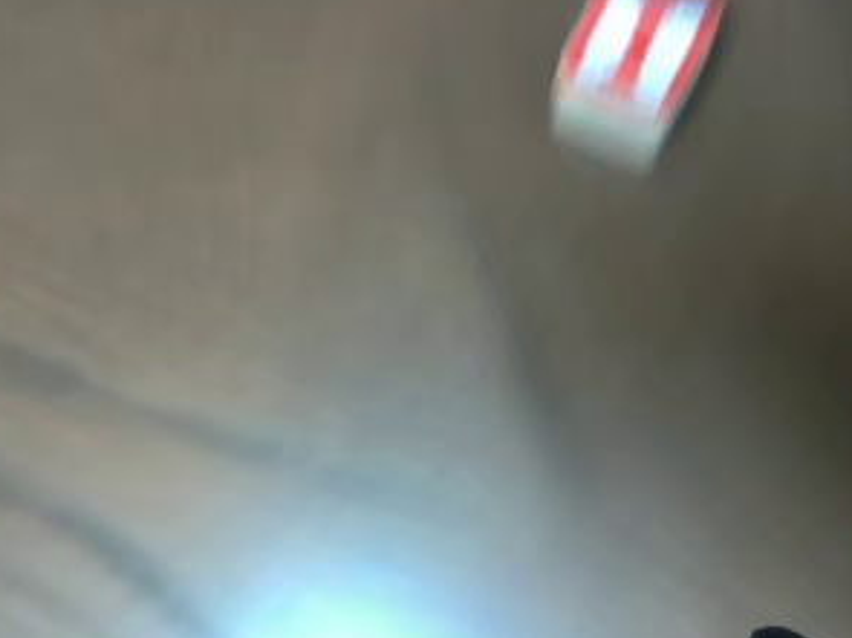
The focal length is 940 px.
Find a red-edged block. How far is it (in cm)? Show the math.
Pixel: (639, 44)
Endpoints: (573, 29), (692, 89)
Span in pixels = √((692 - 573)² + (89 - 29)²) = 133 px
Actual span ≈ 3.2 cm
Depth = focal length · actual span / span in pixels = 940 · 3.2 / 133 = 22.6 cm
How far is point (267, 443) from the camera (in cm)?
27.4
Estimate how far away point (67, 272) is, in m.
0.300
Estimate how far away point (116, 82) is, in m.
0.303
